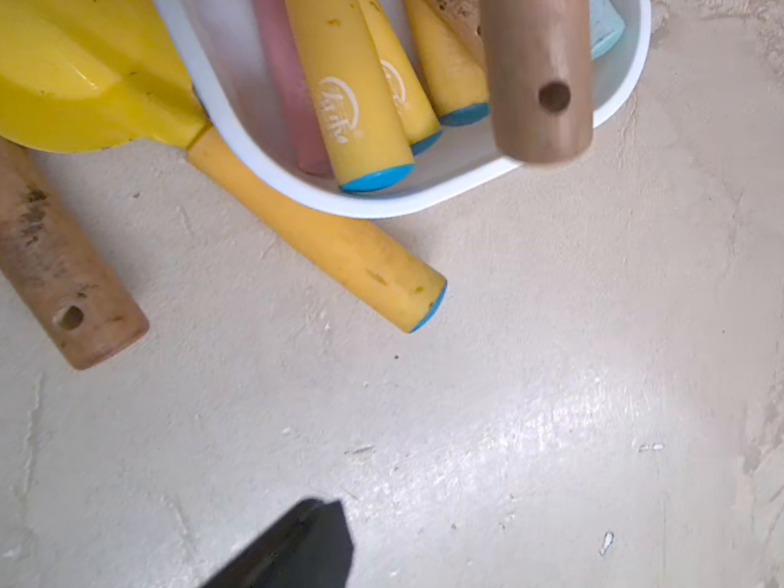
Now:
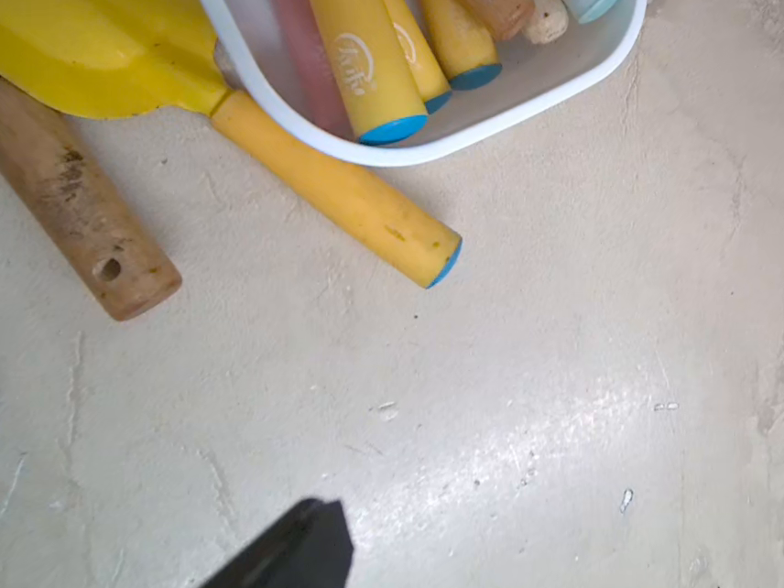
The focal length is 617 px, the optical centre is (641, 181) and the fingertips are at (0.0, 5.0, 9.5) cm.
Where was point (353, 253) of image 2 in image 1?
[333, 292]
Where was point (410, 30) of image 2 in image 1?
[401, 68]
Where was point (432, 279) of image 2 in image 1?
[414, 324]
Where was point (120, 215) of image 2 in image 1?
[84, 258]
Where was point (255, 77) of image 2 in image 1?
[231, 127]
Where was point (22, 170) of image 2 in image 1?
out of view
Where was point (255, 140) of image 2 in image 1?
[232, 178]
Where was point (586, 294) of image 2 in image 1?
[574, 333]
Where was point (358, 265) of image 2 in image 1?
[338, 303]
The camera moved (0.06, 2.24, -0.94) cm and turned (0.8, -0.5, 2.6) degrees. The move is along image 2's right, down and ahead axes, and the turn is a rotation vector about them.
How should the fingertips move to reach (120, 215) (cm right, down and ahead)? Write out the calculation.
Match in image 1: (84, 258)
Lens distortion: small
Corrected for the turn = (84, 258) rotated by (-0.8, 0.5, -2.6) degrees = (97, 291)
Parallax in y = 291 - 215 = 76 px
Pixels from centre = 291 - 181 = 110 px
Depth = (focal length × move down - pixels from centre × move ahead) / parallax = (617 × 2.24 - 110 × (-0.94)) / 76 = (1382.08 - (-103.4)) / 76 = 1485.48 / 76 = 19.5 cm
Right of the camera = (x - centre x) × depth / focal length = (120 - 641) × 19.5 / 617 = -16.5 cm
Down from the camera = (y - centre y) × depth / focal length = (215 - 181) × 19.5 / 617 = 1.1 cm
Offset = (right, down, depth) - fingertips = (-16.5, 1.1, 19.5) - (0.0, 5.0, 9.5) = (-16.5, -3.9, 10.0) cm
Between the fingers? no
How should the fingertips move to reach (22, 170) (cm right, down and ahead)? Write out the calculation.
Match in image 1: out of view, so can't triangulate
Depth by eye ≈ 18.9 cm
Right of the camera = (x - centre x) × depth / focal length = (22 - 641) × 18.9 / 617 = -19.0 cm
Down from the camera = (y - centre y) × depth / focal length = (170 - 181) × 18.9 / 617 = -0.3 cm
Offset = (right, down, depth) - fingertips = (-19.0, -0.3, 18.9) - (0.0, 5.0, 9.5) = (-19.0, -5.3, 9.4) cm
Between the fingers? no
